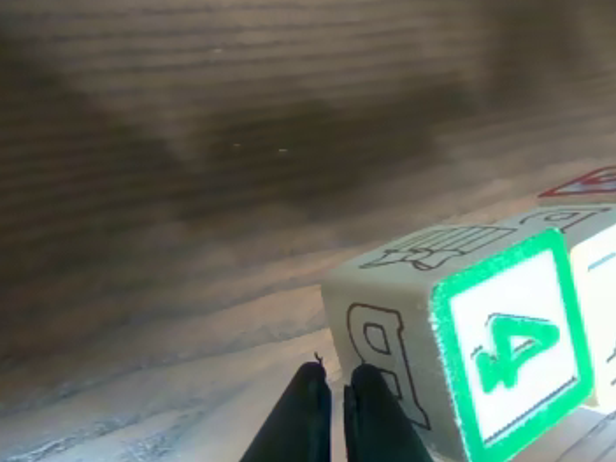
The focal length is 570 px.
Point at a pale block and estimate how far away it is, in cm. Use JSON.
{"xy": [453, 311], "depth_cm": 7.9}
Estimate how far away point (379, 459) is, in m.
0.063
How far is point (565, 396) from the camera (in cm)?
8.9
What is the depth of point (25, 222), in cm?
12.1
